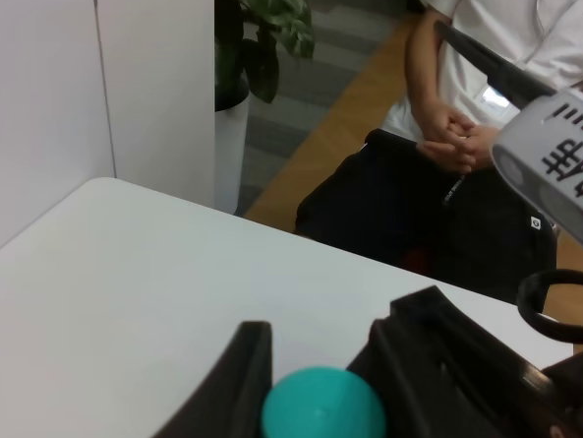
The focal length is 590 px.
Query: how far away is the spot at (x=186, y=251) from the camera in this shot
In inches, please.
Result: ~24 in
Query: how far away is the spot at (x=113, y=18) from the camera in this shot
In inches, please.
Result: ~27 in
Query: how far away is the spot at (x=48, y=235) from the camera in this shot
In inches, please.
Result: ~24 in
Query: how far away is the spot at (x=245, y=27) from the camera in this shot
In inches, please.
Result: ~61 in
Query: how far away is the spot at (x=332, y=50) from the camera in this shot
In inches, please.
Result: ~124 in
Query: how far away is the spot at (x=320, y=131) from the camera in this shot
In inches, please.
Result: ~95 in
